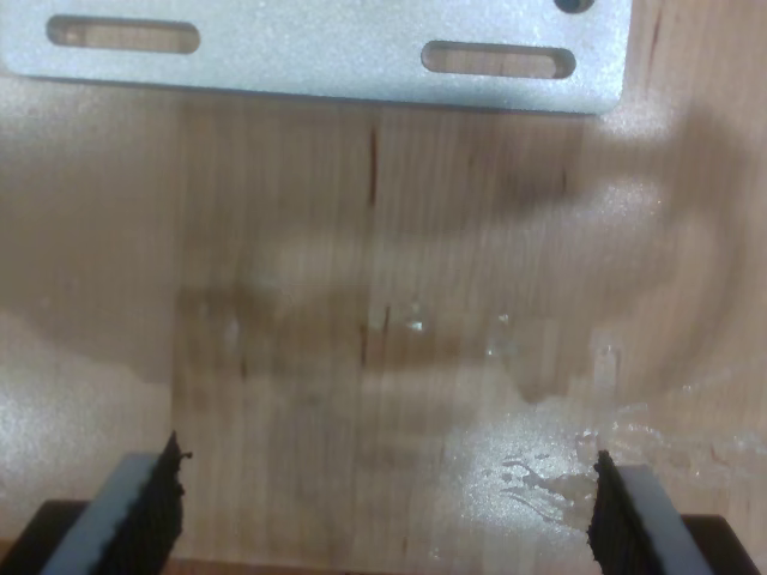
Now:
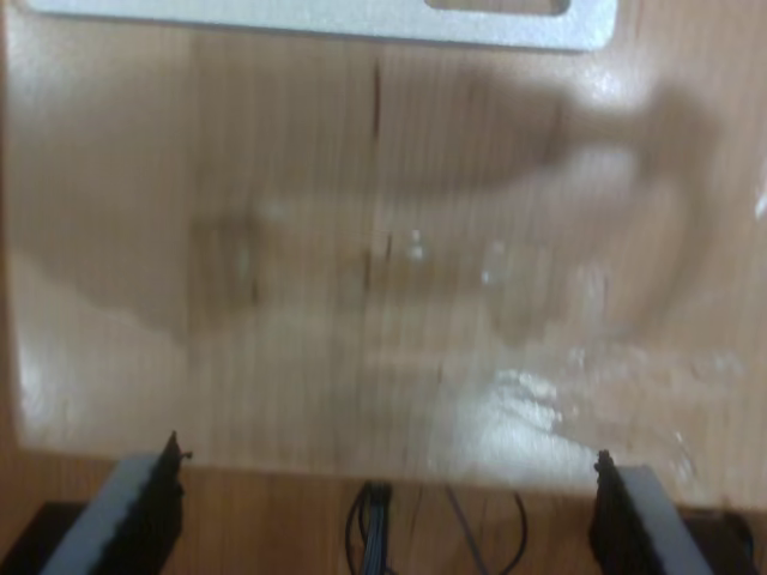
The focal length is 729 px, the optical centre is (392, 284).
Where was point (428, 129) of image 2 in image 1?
[427, 196]
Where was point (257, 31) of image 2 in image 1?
[249, 97]
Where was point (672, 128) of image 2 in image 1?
[683, 195]
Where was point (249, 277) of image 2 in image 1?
[237, 352]
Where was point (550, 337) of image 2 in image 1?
[560, 415]
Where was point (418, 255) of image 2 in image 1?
[418, 328]
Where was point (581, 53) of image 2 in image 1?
[586, 118]
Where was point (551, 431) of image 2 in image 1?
[562, 522]
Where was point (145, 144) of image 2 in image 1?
[129, 212]
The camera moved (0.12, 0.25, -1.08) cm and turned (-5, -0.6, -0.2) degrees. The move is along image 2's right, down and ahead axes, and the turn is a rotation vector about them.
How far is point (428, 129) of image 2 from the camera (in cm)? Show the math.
Match in image 1: (427, 196)
Lens distortion: small
With the camera's turn undone = (427, 196) rotated by (5, 0.6, 0.2) degrees = (436, 131)
Shift in x = 436 - 428 = 8 px, too small to triangulate
Depth ≈ 17.2 cm
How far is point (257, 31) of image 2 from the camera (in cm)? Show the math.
Match in image 1: (249, 97)
Lens distortion: small
With the camera's turn undone = (249, 97) rotated by (5, 0.6, 0.2) degrees = (254, 27)
Shift in y = 27 - 31 = -4 px, too small to triangulate
Depth ≈ 16.7 cm
